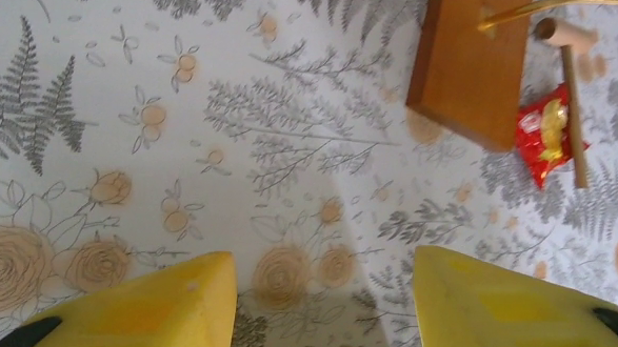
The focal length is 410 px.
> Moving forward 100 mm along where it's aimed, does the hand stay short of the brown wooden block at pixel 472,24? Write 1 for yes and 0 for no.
1
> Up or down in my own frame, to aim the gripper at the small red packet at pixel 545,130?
down
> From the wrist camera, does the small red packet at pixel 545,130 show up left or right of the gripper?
right
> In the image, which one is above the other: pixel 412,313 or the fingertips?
the fingertips
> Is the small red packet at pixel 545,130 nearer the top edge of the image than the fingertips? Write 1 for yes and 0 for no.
1
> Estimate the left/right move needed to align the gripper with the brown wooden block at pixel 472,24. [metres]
0.133 m right
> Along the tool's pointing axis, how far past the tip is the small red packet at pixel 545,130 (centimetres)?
approximately 28.1 cm
